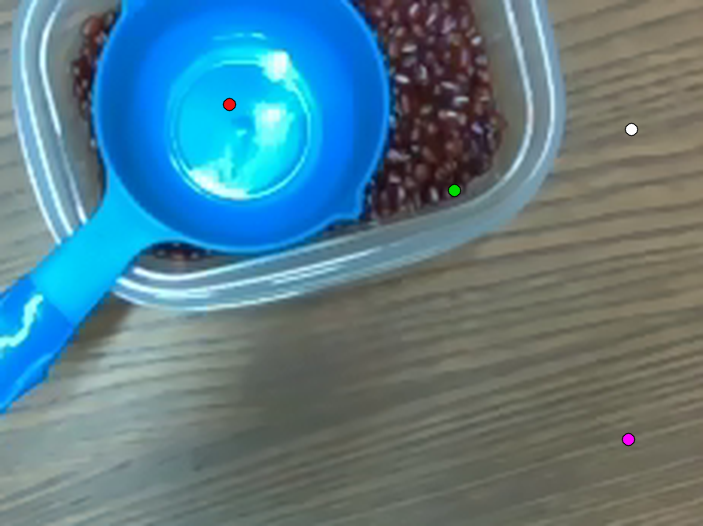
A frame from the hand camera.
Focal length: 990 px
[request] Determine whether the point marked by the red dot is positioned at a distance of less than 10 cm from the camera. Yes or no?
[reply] no
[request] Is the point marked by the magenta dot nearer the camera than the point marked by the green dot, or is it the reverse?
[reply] point marked by the green dot
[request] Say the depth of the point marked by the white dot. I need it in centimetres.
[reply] 38.3
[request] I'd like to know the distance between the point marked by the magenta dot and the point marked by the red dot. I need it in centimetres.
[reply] 19.9
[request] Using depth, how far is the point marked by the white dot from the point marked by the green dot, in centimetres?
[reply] 9.4
